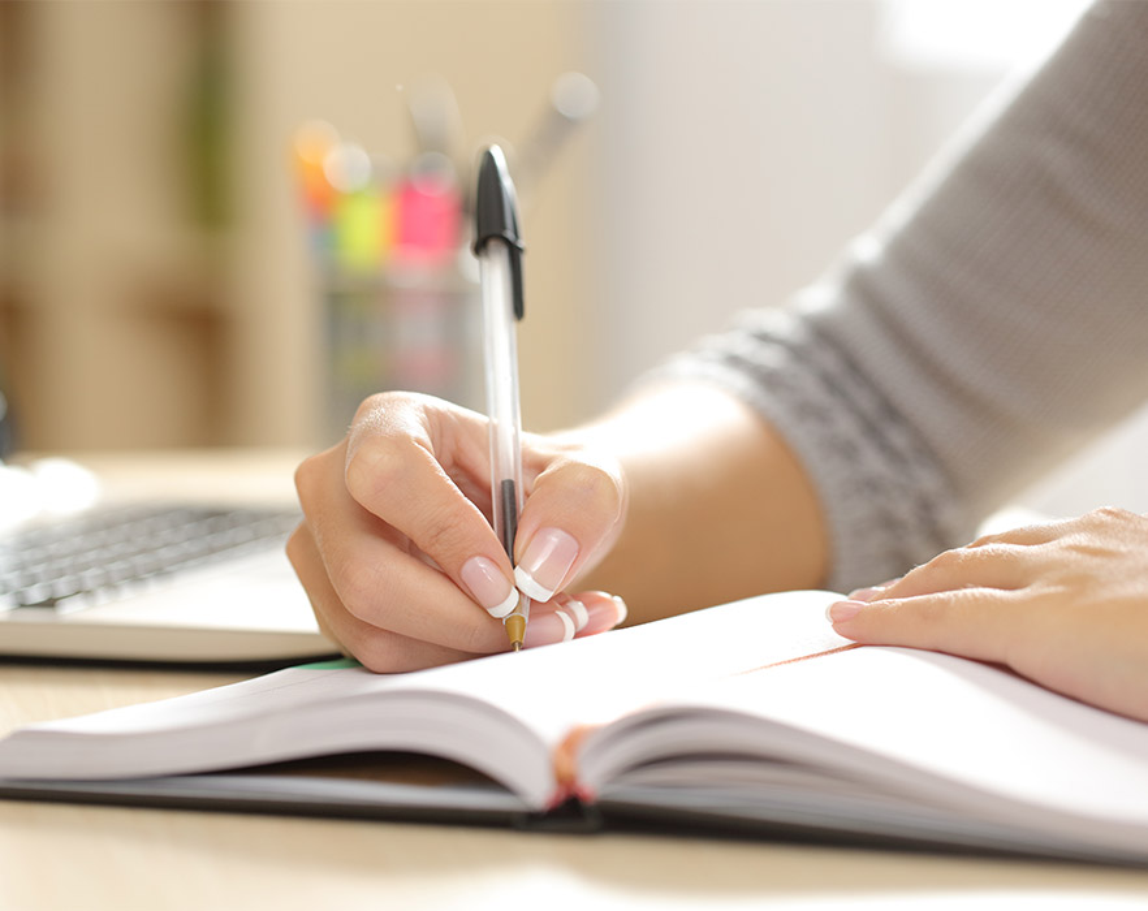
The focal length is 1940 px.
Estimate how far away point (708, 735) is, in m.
0.46
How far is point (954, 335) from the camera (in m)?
0.82
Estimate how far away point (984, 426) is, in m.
0.82
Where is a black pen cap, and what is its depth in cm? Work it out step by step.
Position in the image: (499, 215)
Edges: (487, 147), (517, 318)
Size in the image = sqrt((517 - 487)**2 + (318 - 147)**2) = 174 px
Real size ~ 5.3 cm
Distance = focal length * real size / size in the image = 1940 * 5.3 / 174 = 59.1 cm
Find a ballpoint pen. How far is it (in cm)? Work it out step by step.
Position in the image: (501, 353)
Edges: (493, 146), (517, 650)
Size in the image = sqrt((517 - 493)**2 + (650 - 146)**2) = 505 px
Real size ~ 15.5 cm
Distance = focal length * real size / size in the image = 1940 * 15.5 / 505 = 59.5 cm
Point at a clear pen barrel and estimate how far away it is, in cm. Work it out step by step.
Position in the image: (503, 389)
Edges: (495, 241), (510, 553)
Size in the image = sqrt((510 - 495)**2 + (553 - 241)**2) = 312 px
Real size ~ 9.5 cm
Distance = focal length * real size / size in the image = 1940 * 9.5 / 312 = 59.1 cm
